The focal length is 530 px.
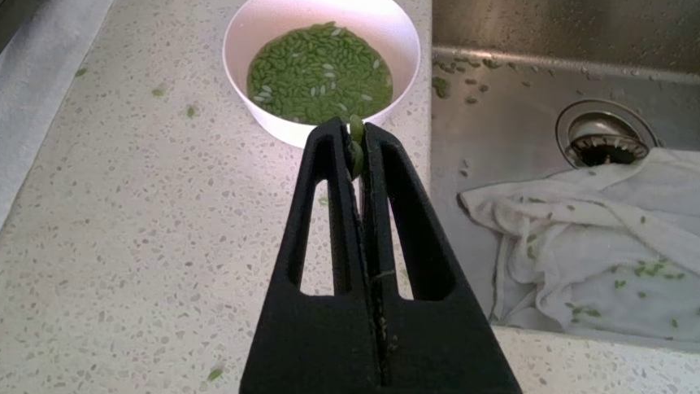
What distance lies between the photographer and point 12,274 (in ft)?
1.002

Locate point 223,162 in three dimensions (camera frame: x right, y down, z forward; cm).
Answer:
(-8.7, -2.4, 34.9)

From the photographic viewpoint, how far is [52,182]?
0.333 m

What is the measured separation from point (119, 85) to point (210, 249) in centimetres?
15.0

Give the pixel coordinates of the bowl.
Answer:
(319, 0)

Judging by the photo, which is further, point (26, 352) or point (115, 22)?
point (115, 22)

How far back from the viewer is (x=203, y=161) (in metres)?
0.348

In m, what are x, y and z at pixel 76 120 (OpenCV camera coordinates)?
(-0.195, -0.054, 0.355)

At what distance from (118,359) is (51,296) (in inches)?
2.30

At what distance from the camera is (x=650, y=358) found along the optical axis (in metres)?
0.300

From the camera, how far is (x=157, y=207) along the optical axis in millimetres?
331

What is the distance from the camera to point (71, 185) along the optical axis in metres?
0.334

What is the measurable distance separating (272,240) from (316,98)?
0.344 feet

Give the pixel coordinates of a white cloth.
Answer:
(660,249)

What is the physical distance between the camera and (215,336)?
29.9 cm

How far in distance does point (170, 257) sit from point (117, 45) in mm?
183

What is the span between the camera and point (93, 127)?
0.353 metres
